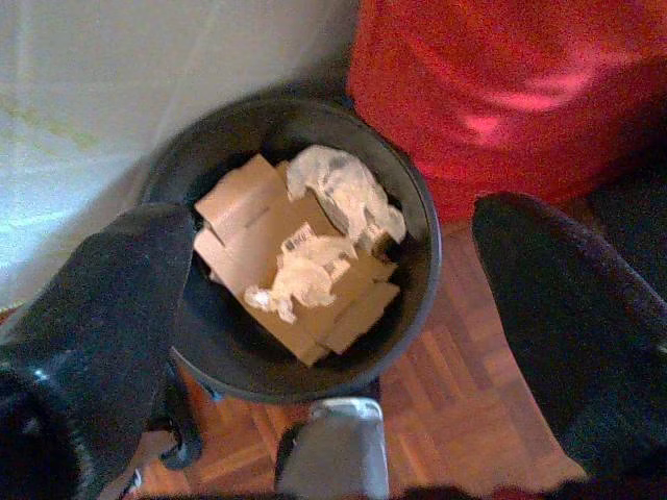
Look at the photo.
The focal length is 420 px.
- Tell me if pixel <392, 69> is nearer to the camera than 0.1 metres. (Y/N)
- N
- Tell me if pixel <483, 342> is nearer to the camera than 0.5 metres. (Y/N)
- N
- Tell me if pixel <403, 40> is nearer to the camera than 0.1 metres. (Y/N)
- N
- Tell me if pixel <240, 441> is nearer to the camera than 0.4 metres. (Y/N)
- N
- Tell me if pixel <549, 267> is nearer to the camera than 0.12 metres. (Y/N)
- Y
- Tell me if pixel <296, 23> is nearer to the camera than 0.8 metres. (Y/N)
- Y
